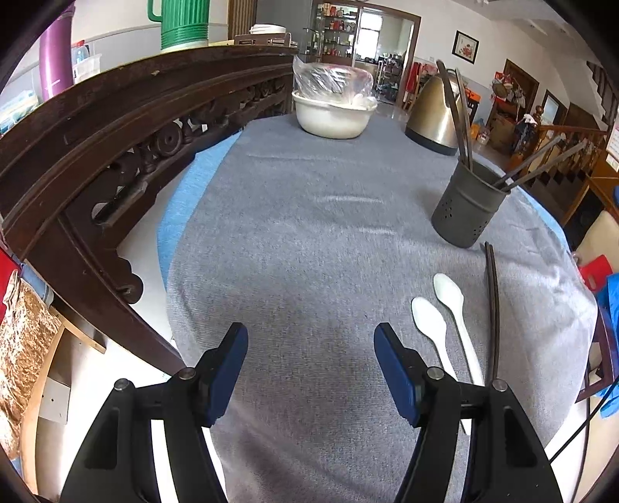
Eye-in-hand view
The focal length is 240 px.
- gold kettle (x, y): [432, 112]
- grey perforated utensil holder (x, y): [469, 206]
